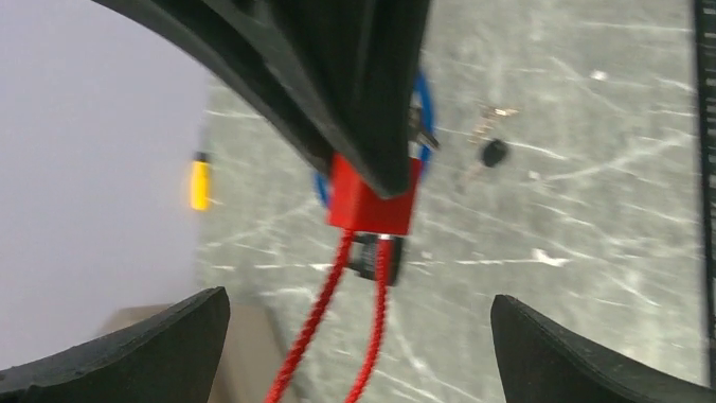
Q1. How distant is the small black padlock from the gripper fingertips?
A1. 38.9 centimetres

